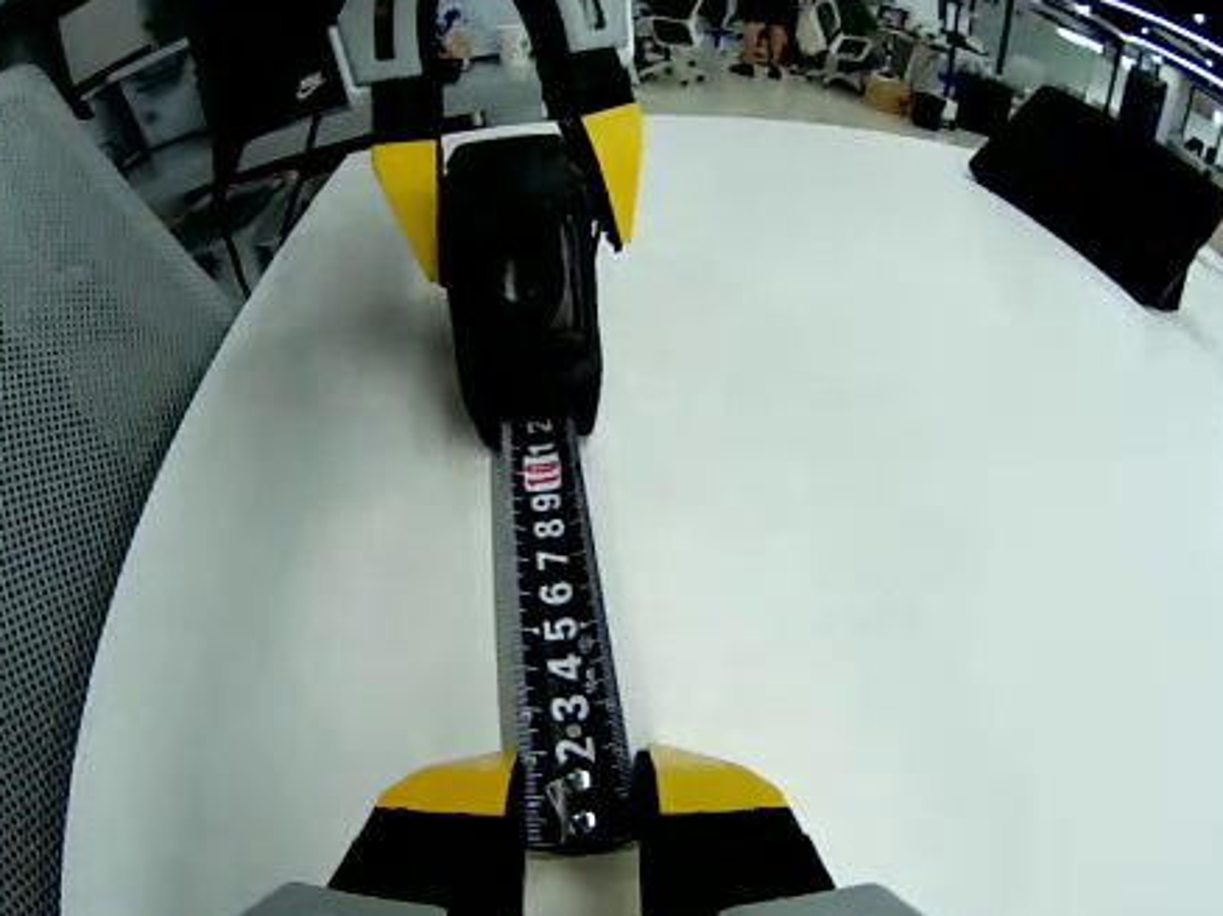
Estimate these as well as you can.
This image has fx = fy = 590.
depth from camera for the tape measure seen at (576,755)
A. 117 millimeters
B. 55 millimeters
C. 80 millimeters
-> A
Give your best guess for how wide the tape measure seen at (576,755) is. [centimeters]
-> 2.3 centimeters
